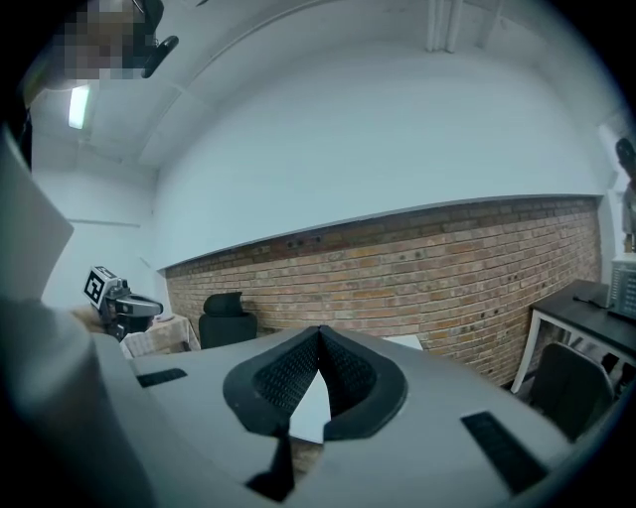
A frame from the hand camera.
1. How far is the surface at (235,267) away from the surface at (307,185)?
0.875m.
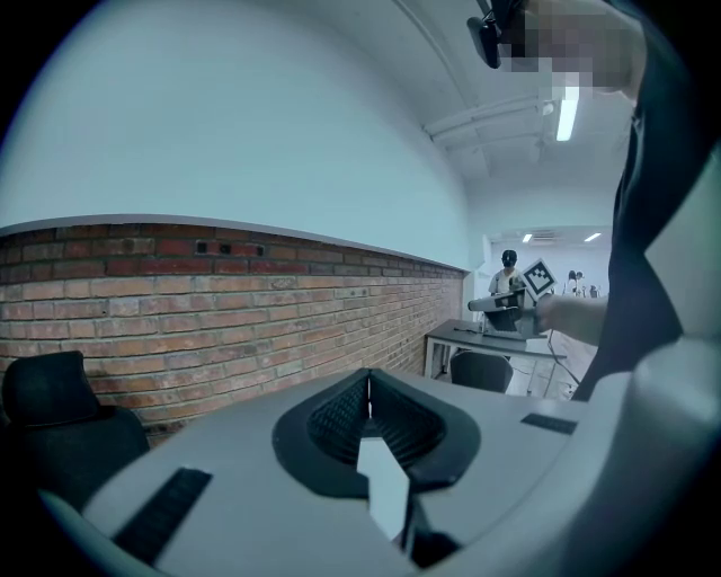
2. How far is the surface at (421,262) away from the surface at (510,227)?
2.145m.
